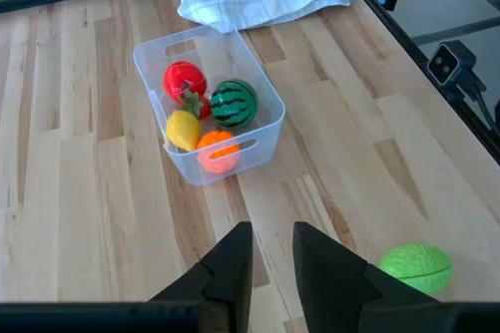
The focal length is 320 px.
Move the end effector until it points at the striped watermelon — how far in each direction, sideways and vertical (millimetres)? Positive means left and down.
30, -17
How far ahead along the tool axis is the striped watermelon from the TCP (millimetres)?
311
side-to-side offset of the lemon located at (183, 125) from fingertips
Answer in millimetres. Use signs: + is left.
91
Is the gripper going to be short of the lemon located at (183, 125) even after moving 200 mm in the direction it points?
yes
